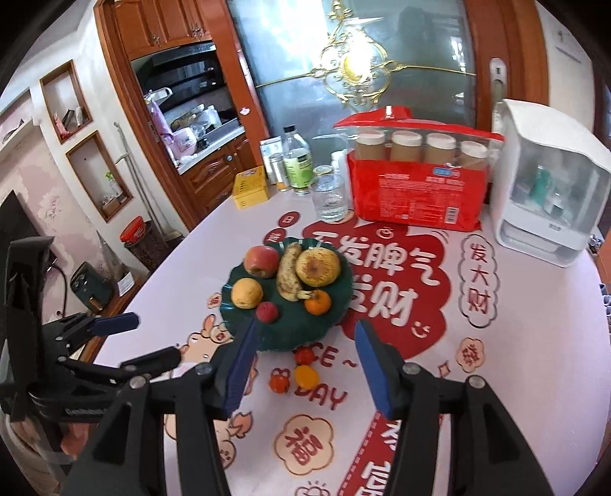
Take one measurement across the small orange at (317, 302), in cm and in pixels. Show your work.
True size ≈ 4.1 cm
Edges: (310, 313), (326, 292)
Apparent size = √((326 - 310)² + (313 - 292)²) = 26 px
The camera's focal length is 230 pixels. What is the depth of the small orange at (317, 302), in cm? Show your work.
Depth = focal length · true size / apparent size = 230 · 4.1 / 26 = 36.3 cm
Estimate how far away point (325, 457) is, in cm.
22.2
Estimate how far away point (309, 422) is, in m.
0.261
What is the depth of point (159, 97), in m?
0.920
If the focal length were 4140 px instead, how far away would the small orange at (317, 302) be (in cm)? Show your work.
Depth = focal length · true size / apparent size = 4140 · 4.1 / 26 = 652.8 cm
